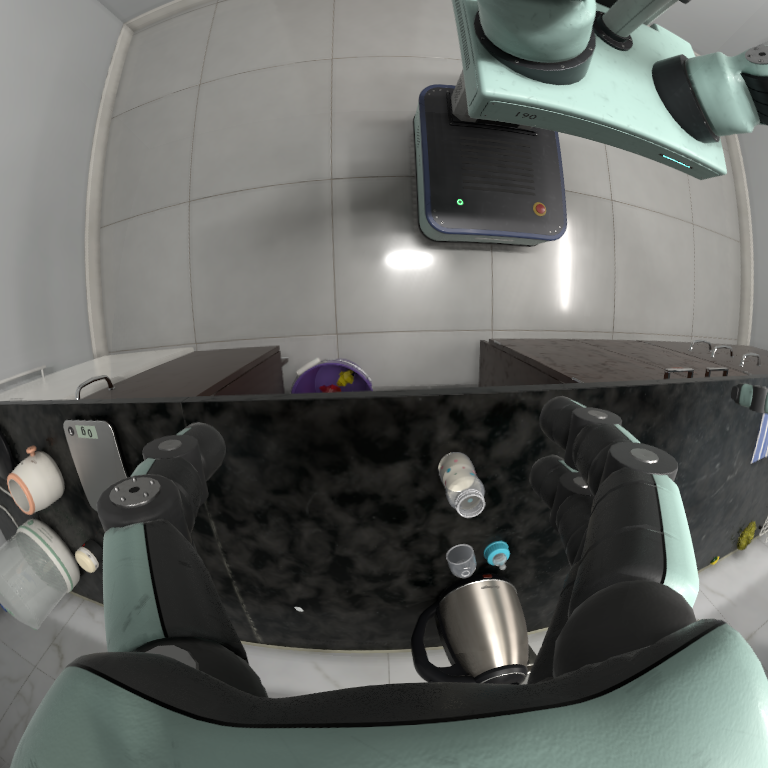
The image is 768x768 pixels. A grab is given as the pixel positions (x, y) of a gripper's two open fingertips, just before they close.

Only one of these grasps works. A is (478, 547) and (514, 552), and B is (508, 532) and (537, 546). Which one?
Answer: A

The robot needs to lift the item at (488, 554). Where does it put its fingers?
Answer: [[475, 557], [516, 545]]

